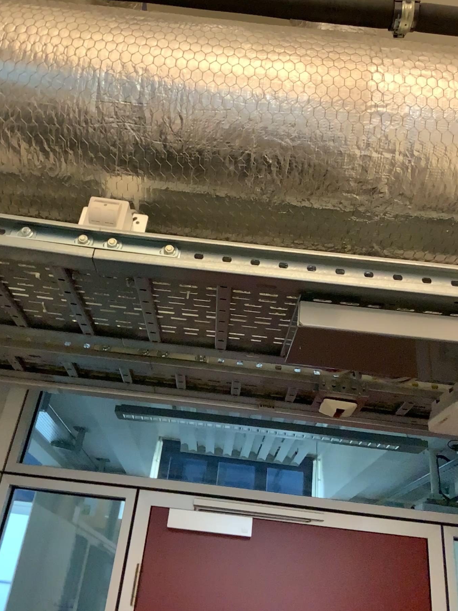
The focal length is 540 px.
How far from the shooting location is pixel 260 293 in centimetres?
102

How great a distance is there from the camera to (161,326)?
117 centimetres

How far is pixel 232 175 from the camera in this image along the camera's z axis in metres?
1.00

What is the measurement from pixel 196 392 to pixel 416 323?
2.46ft

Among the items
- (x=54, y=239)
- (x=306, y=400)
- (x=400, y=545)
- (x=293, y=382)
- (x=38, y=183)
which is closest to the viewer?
(x=54, y=239)

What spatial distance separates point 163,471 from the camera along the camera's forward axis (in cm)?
238

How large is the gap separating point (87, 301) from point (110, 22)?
1.79ft

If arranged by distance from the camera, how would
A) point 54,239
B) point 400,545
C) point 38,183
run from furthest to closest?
point 400,545 > point 38,183 > point 54,239

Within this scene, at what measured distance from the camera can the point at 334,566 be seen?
1.79 meters

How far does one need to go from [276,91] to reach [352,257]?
33cm

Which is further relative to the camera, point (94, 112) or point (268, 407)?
point (268, 407)

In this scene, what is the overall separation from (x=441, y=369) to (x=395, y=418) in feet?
1.68

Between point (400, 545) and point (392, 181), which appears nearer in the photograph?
point (392, 181)

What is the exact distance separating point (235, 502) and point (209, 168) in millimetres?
1247

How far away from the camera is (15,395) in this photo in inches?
76.7

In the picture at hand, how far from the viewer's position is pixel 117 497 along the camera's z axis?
191 centimetres

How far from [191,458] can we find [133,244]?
1.62 meters

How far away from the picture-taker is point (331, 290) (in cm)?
94

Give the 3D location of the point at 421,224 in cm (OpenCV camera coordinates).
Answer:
(37, -16, 103)

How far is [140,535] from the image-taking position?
1821 millimetres

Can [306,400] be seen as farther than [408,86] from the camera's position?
Yes

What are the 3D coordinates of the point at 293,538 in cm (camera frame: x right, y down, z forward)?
(22, 77, 183)

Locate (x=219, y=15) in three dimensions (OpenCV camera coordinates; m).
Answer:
(-0.02, -0.59, 1.09)
